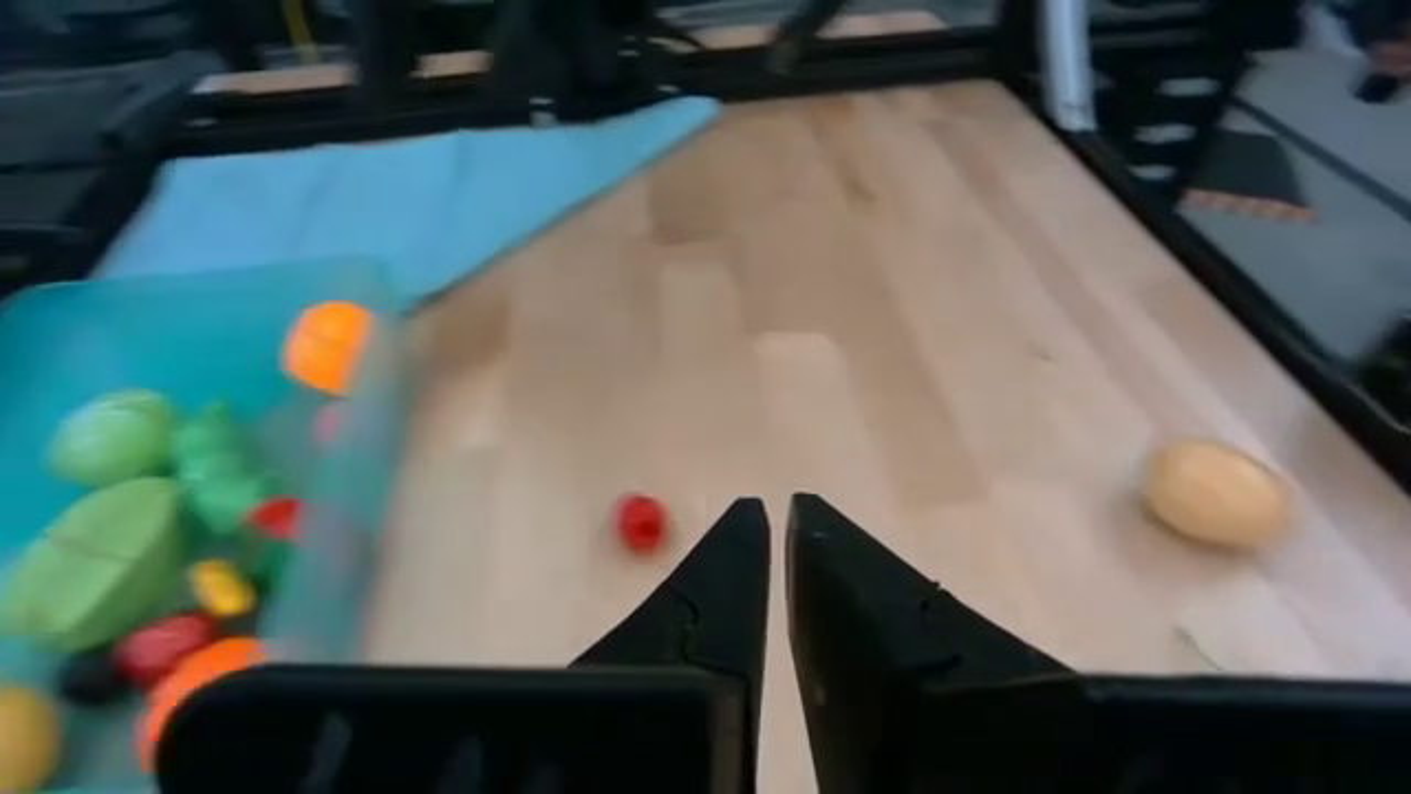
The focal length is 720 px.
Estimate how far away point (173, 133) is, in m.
0.589
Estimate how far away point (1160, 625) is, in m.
0.287
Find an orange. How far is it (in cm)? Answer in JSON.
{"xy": [325, 342], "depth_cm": 35.0}
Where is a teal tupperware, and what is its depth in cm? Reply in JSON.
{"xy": [179, 334], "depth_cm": 38.0}
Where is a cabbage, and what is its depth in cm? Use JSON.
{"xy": [111, 448], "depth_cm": 32.2}
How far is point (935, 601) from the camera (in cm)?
7.1
